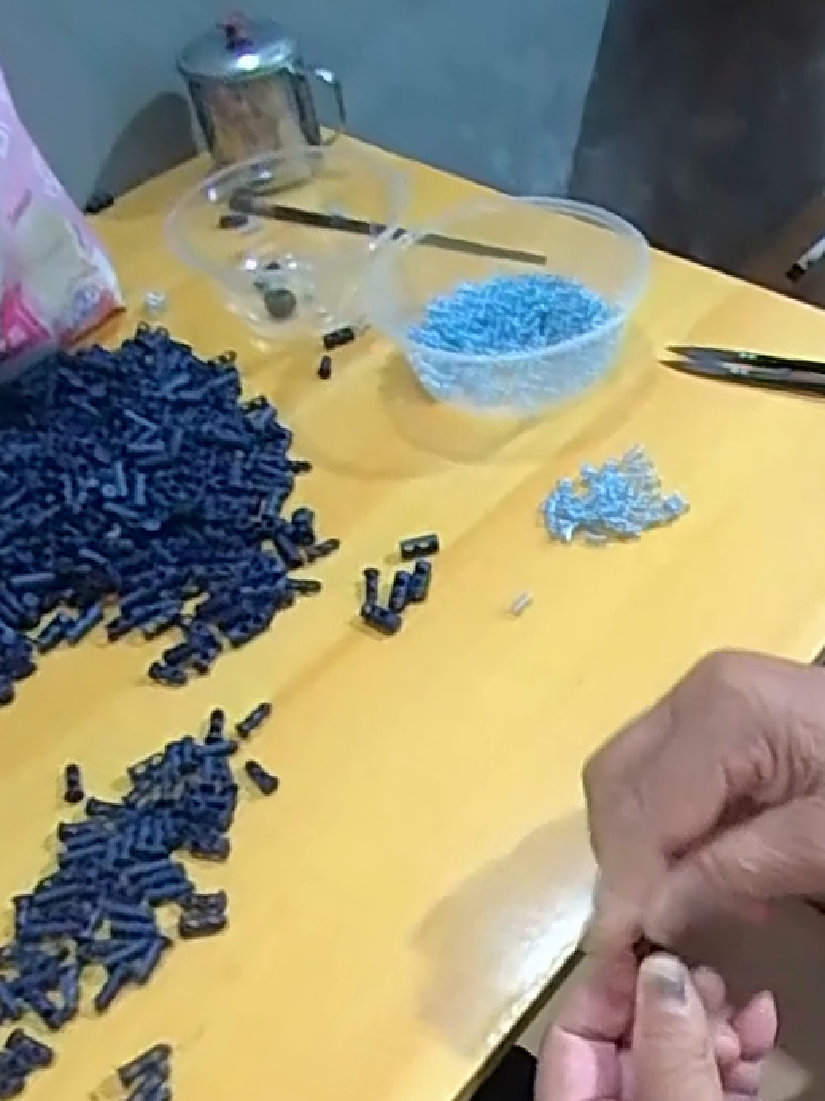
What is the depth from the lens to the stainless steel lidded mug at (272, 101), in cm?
68.9
